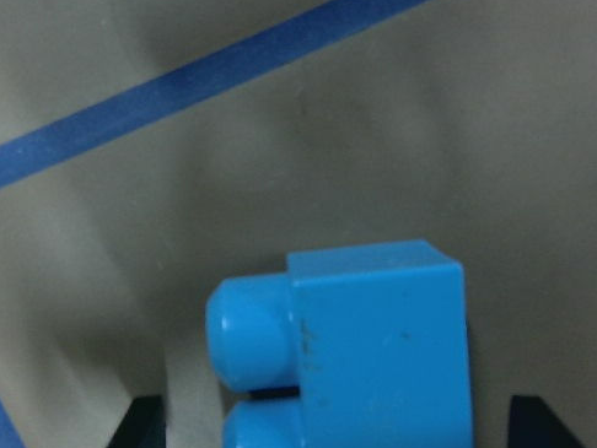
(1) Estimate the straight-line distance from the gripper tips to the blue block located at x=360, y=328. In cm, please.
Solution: 4.8
